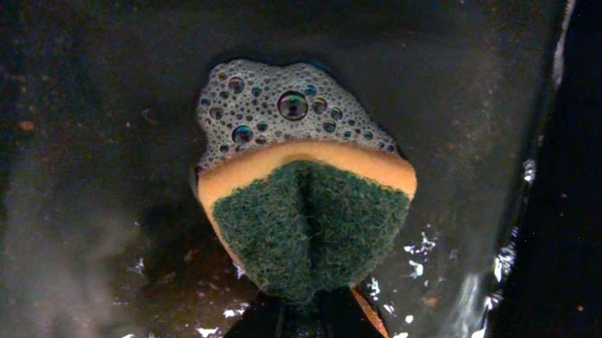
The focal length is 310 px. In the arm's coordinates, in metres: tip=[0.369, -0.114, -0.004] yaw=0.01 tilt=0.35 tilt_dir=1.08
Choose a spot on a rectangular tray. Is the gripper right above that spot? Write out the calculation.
Rectangular tray: at (95, 141)
Going straight down, the gripper lands at: (300, 277)
Error right in the picture ≈ -0.054 m
Error up in the picture ≈ 0.043 m
Picture right, in the arm's axes = (cos(yaw), sin(yaw)) = (cos(0.01), sin(0.01)) = (1.000, 0.010)
Picture up, in the arm's axes = (-sin(yaw), cos(yaw)) = (-0.010, 1.000)
Move = error right × picture right + error up × picture up = -0.054 × (1.000, 0.010) + 0.043 × (-0.010, 1.000) = (-0.054, 0.042) m
New position = tip + move = (0.369, -0.114) + (-0.054, 0.042) = (0.315, -0.072) m
Length of the move = √((-0.054)² + 0.042²) = 0.068 m
Lined up (within 0.02 m)? 0.068 ≥ 0.02, so no
